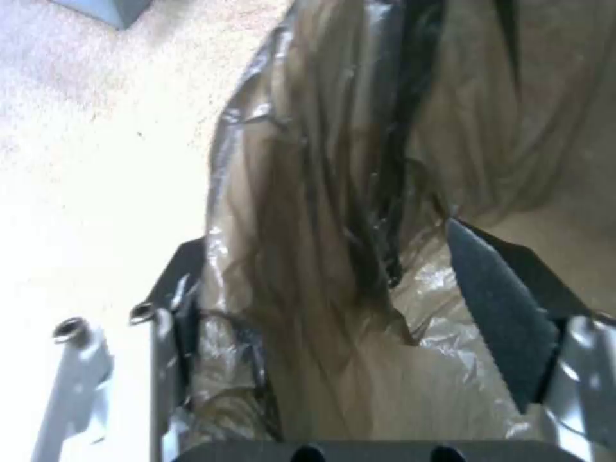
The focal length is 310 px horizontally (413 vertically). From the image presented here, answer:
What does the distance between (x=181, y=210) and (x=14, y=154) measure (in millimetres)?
218

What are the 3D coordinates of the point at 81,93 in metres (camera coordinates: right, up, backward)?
(-0.286, 0.132, -0.391)

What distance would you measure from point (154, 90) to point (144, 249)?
16.5cm

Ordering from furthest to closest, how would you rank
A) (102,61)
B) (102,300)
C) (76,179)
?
(102,61)
(76,179)
(102,300)

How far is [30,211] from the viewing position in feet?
1.09

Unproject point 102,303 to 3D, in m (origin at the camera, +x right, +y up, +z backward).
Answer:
(-0.193, -0.049, -0.293)

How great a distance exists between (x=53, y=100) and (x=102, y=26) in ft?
0.35

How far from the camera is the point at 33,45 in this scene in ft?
1.40

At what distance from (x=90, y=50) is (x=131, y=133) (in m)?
0.14

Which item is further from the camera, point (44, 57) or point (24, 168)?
point (44, 57)

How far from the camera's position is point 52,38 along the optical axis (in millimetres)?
429

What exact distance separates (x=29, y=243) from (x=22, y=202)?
4.5cm

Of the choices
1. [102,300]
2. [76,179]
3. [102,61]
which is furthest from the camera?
[102,61]

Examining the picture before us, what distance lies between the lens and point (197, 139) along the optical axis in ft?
1.17

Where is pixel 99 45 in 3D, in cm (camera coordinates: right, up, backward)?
(-28.2, 18.9, -42.1)

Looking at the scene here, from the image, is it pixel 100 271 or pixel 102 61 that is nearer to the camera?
pixel 100 271

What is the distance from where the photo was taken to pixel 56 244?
316 millimetres

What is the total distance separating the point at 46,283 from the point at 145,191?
112mm

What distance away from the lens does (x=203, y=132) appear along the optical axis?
1.190 ft

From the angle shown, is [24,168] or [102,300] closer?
[102,300]

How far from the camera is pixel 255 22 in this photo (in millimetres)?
416

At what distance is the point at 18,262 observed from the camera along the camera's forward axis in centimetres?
31.1

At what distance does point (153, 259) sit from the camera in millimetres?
308
